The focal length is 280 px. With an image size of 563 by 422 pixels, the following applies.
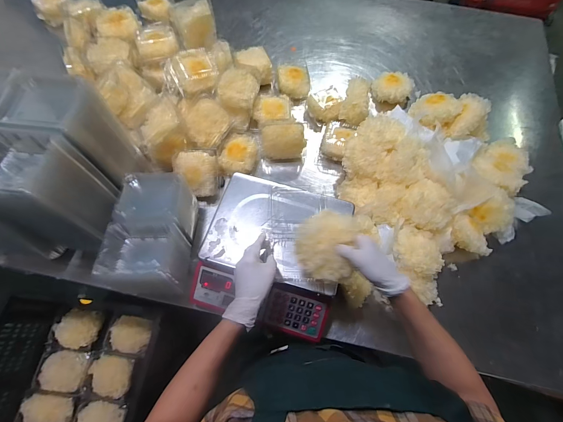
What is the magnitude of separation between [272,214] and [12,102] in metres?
0.495

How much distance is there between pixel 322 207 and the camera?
2.066 feet

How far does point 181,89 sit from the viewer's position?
2.575 ft

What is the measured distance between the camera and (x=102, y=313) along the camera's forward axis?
852 millimetres

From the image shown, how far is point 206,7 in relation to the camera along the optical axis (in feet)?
2.632

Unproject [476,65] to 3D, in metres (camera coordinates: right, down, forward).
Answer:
(0.641, -0.476, 0.894)

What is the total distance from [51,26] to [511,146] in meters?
1.540

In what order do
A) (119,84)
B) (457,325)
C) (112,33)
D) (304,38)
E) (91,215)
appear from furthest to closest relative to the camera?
(304,38) → (112,33) → (119,84) → (457,325) → (91,215)

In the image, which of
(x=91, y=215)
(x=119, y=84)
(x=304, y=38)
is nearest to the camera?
(x=91, y=215)

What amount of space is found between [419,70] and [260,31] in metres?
0.567

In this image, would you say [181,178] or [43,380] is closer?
[181,178]

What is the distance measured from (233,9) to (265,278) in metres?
1.062

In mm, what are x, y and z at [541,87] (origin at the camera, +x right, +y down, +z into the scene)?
(827, -390, 848)

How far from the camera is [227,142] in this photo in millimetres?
775

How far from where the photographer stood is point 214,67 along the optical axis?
80.9cm

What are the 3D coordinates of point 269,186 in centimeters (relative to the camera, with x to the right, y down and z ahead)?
(-2.6, -5.4, 63.6)

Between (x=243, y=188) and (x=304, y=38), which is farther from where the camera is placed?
(x=304, y=38)

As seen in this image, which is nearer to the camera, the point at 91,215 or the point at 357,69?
the point at 91,215

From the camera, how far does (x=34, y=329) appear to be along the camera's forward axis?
768 millimetres

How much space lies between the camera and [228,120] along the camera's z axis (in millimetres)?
749

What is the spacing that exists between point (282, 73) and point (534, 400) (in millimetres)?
1664

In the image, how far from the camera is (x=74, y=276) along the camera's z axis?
0.697 m

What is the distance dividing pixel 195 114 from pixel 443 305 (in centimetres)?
77.3
